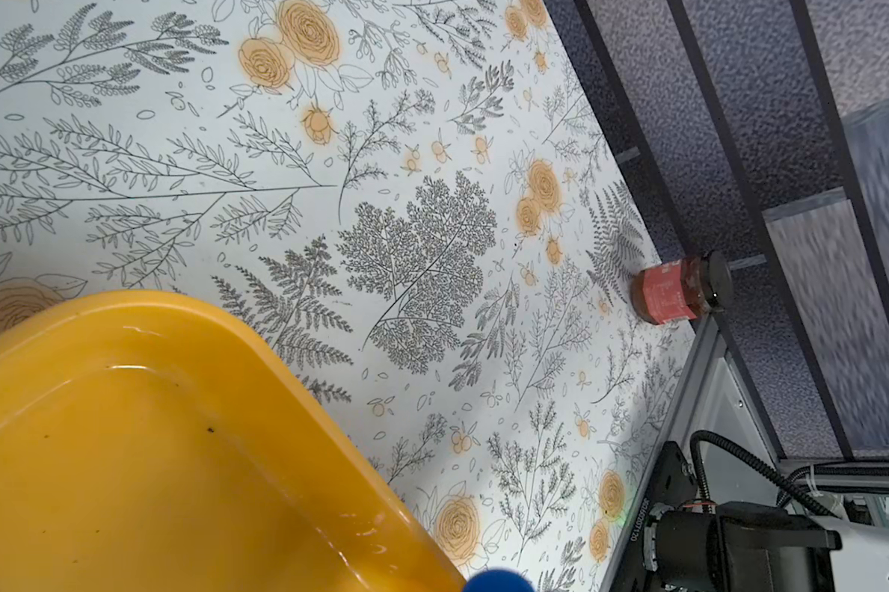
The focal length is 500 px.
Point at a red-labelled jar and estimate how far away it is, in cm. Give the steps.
Pixel: (679, 290)
Edge pixels: (672, 261), (690, 318)
Span in the image = sqrt((690 - 672)^2 + (318 - 261)^2) = 60 px
Real span ≈ 5.4 cm
Depth = focal length * real span / span in the image = 500 * 5.4 / 60 = 45.0 cm
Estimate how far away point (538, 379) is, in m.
0.404
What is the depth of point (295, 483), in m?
0.250
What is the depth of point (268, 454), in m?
0.242
